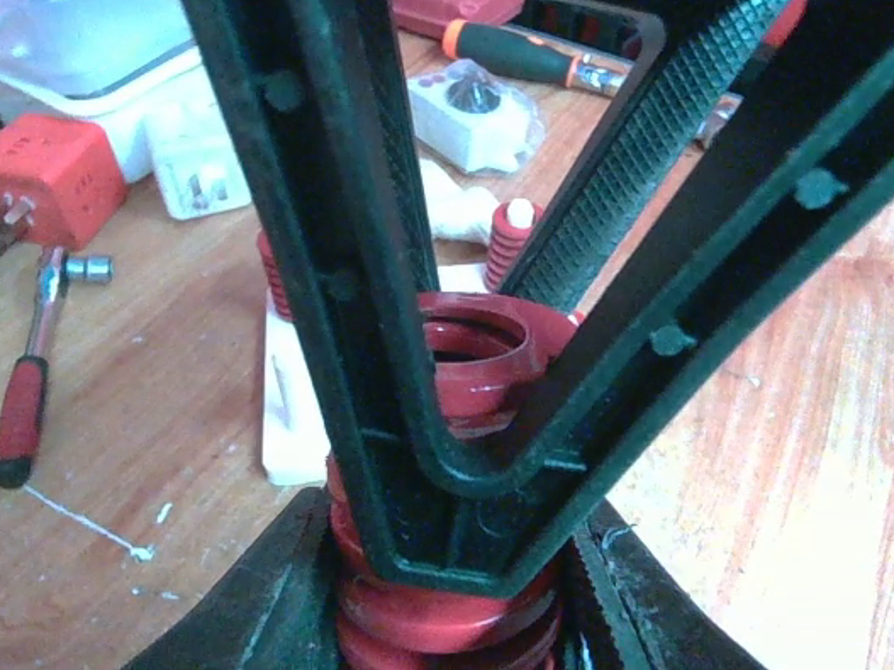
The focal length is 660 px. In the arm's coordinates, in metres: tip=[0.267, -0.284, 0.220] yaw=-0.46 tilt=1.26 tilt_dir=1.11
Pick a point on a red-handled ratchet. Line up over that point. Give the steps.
Red-handled ratchet: pixel (22, 389)
Going straight down, the gripper lands at: (450, 517)
Error right in the image ≈ -0.212 m
Error up in the image ≈ 0.153 m
Image right, in the arm's axes = (cos(yaw), sin(yaw)) = (cos(-0.46), sin(-0.46)) = (0.896, -0.444)
Image up, in the arm's axes = (-sin(yaw), cos(yaw)) = (0.444, 0.896)
Move = error right · image right + error up · image up = -0.212 · (0.896, -0.444) + 0.153 · (0.444, 0.896) = (-0.122, 0.231) m
Goal = tip + move = (0.267, -0.284) + (-0.122, 0.231) = (0.145, -0.053) m
Distance to move = √((-0.122)² + 0.231²) = 0.261 m
Lined up already (within 0.02 m)? 0.261 ≥ 0.02, so no
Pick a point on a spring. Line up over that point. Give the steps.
Spring: pixel (436, 625)
Going straight down, the gripper lands at: (450, 517)
Error right in the image ≈ -0.001 m
Error up in the image ≈ -0.020 m
Image right, in the arm's axes = (cos(yaw), sin(yaw)) = (cos(-0.46), sin(-0.46)) = (0.896, -0.444)
Image up, in the arm's axes = (-sin(yaw), cos(yaw)) = (0.444, 0.896)
Move = error right · image right + error up · image up = -0.001 · (0.896, -0.444) + (-0.020) · (0.444, 0.896) = (-0.010, -0.017) m
Goal = tip + move = (0.267, -0.284) + (-0.010, -0.017) = (0.257, -0.301) m
Distance to move = √((-0.010)² + (-0.017)²) = 0.01972 m
Lined up already (within 0.02 m)? 0.01972 < 0.02, so yes
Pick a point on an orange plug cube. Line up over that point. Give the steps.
Orange plug cube: pixel (44, 184)
Going straight down, the gripper lands at: (450, 517)
Error right in the image ≈ -0.236 m
Error up in the image ≈ 0.268 m
Image right, in the arm's axes = (cos(yaw), sin(yaw)) = (cos(-0.46), sin(-0.46)) = (0.896, -0.444)
Image up, in the arm's axes = (-sin(yaw), cos(yaw)) = (0.444, 0.896)
Move = error right · image right + error up · image up = -0.236 · (0.896, -0.444) + 0.268 · (0.444, 0.896) = (-0.092, 0.345) m
Goal = tip + move = (0.267, -0.284) + (-0.092, 0.345) = (0.175, 0.061) m
Distance to move = √((-0.092)² + 0.345²) = 0.357 m
Lined up already (within 0.02 m)? 0.357 ≥ 0.02, so no
